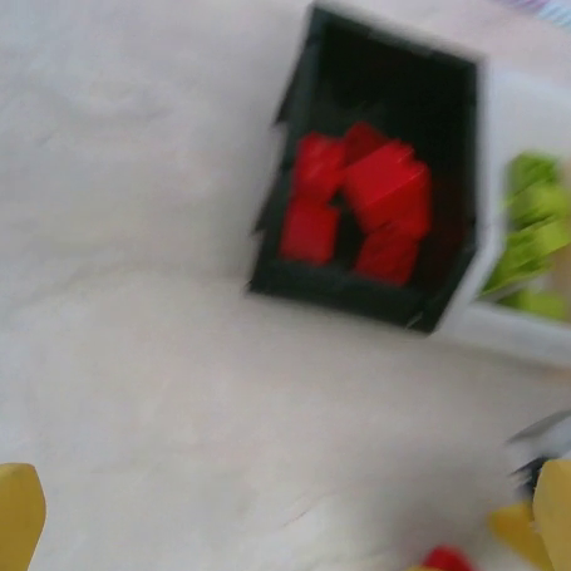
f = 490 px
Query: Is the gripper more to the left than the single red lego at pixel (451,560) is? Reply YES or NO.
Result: YES
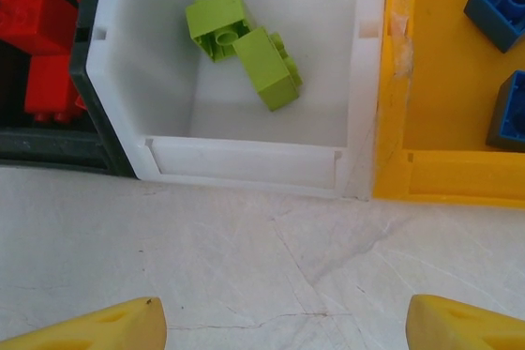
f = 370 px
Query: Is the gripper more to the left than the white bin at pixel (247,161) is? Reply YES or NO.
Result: NO
